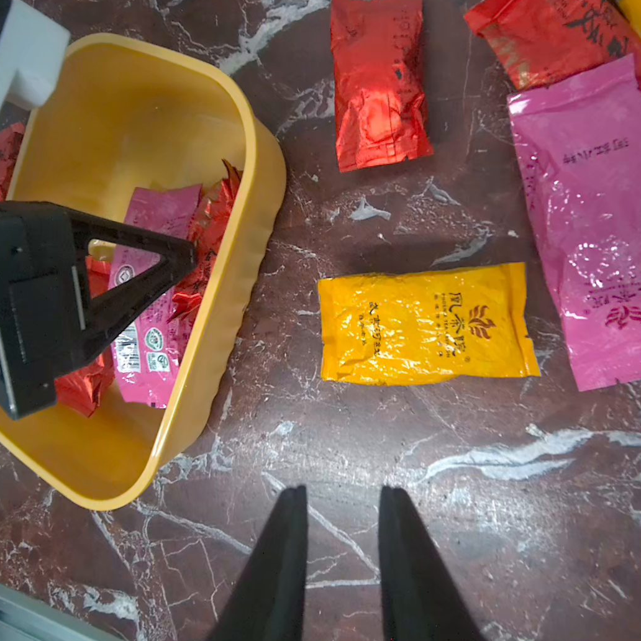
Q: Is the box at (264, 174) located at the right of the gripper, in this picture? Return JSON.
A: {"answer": false}
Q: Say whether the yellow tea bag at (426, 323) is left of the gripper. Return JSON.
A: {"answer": false}
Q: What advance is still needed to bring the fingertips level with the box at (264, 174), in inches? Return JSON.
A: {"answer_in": 6.5}
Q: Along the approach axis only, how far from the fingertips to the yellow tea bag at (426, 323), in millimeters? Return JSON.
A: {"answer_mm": 118}
